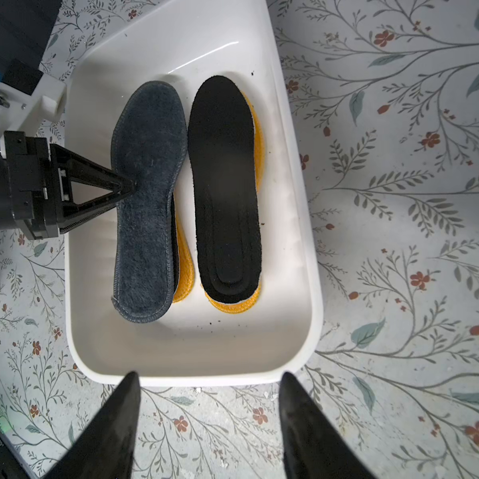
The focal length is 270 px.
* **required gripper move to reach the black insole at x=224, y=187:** 10 millimeters to the right, 6 millimeters up, 205 millimeters forward.
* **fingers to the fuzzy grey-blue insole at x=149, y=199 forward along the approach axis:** 222 millimeters.
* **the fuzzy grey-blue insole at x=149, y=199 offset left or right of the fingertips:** 72 millimeters to the left.
